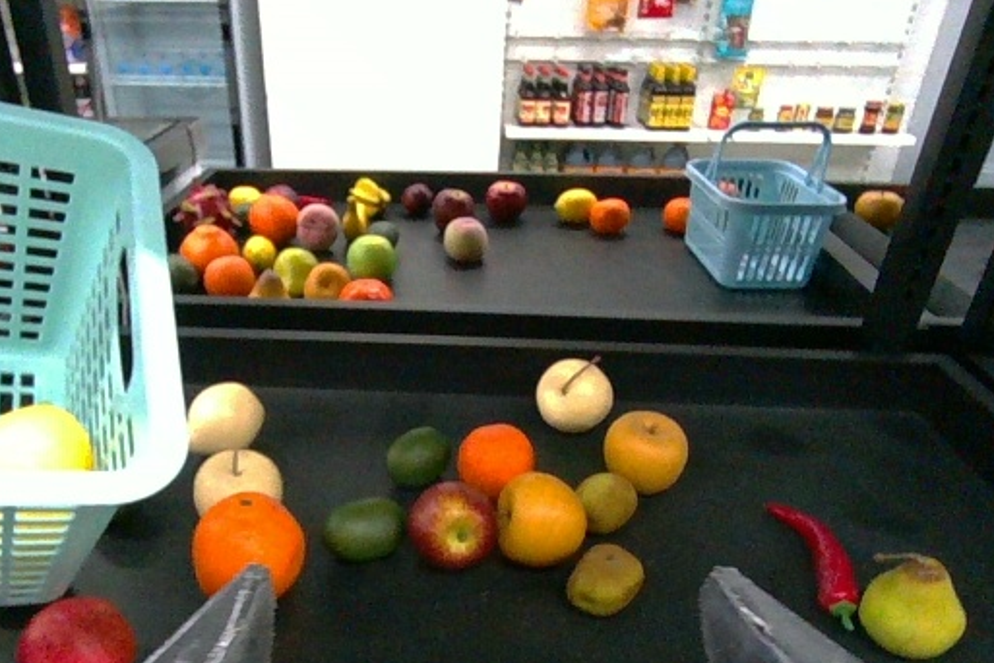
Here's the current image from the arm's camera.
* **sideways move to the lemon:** 0.228 m left
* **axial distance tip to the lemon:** 0.293 m
